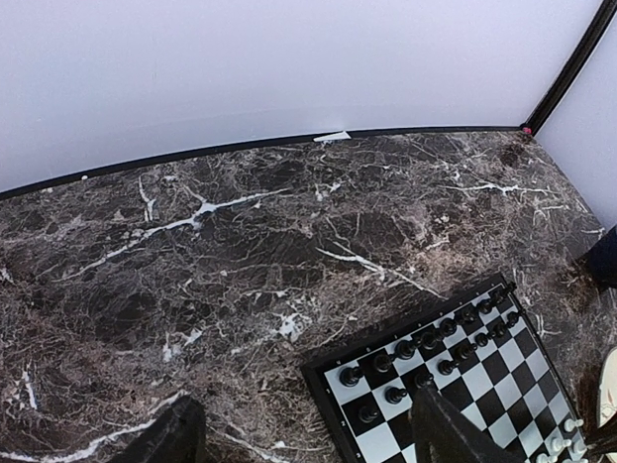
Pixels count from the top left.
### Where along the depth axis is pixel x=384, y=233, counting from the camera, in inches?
16 in

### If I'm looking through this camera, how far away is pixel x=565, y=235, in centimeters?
49 cm

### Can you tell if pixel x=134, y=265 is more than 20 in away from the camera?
No

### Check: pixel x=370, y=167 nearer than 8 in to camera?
No

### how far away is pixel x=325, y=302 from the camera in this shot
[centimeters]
34 cm

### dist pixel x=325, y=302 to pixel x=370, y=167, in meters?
0.22 m

